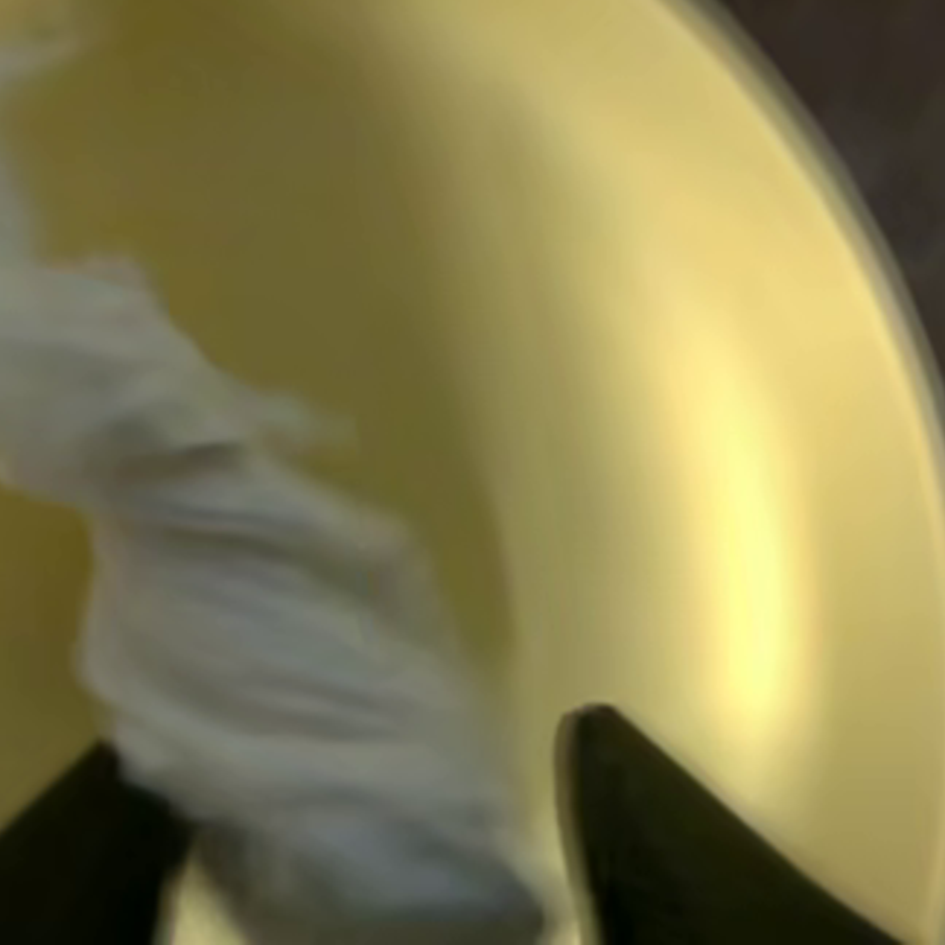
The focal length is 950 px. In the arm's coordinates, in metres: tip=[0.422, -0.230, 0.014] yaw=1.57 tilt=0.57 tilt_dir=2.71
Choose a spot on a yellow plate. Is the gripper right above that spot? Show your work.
Yellow plate: at (430, 141)
Spot straight below the gripper: (316, 714)
Error right in the picture: about 0.011 m
Error up in the picture: about 0.067 m
Picture right, in the arm's axes = (cos(yaw), sin(yaw)) = (cos(1.57), sin(1.57)) = (0.001, 1.000)
Picture up, in the arm's axes = (-sin(yaw), cos(yaw)) = (-1.000, 0.001)
Move = error right * picture right + error up * picture up = 0.011 * (0.001, 1.000) + 0.067 * (-1.000, 0.001) = (-0.067, 0.011) m
New position = tip + move = (0.422, -0.230) + (-0.067, 0.011) = (0.355, -0.219) m
Length of the move = sqrt((-0.067)^2 + 0.011^2) = 0.068 m
Lined up (within 0.02 m)? 0.068 >= 0.02, so no
